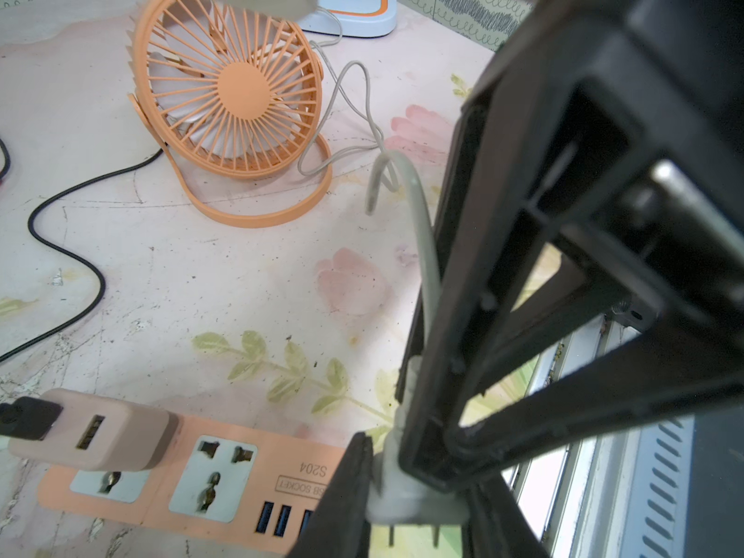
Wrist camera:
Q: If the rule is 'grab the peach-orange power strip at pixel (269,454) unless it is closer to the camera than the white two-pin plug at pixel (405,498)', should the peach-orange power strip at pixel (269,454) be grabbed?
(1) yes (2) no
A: (1) yes
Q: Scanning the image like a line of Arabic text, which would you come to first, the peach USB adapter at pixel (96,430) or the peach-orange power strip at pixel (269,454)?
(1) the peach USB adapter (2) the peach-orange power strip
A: (2) the peach-orange power strip
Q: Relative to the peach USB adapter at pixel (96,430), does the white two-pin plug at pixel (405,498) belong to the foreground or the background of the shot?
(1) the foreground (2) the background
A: (1) the foreground
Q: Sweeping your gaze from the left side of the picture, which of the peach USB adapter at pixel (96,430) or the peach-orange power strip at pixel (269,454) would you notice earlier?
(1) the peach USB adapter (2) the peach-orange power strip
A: (1) the peach USB adapter
